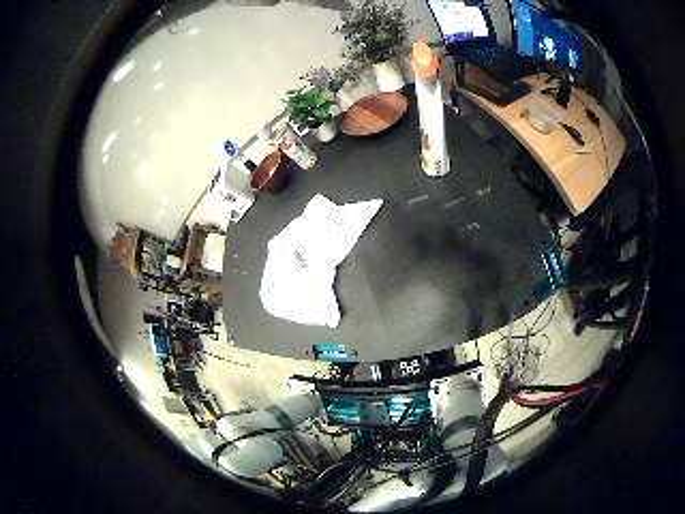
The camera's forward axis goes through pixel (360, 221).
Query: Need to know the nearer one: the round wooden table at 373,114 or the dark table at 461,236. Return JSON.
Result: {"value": "dark table"}
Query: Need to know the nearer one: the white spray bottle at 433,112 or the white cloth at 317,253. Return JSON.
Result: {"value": "white spray bottle"}
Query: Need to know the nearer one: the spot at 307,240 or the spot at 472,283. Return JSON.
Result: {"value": "spot at 472,283"}
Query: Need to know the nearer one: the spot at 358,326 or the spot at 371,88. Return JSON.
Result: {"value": "spot at 358,326"}
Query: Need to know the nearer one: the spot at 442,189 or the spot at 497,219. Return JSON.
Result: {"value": "spot at 497,219"}
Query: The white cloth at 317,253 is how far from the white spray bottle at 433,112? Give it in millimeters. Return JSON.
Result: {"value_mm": 367}
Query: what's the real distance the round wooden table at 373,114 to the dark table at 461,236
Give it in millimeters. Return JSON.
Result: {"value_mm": 499}
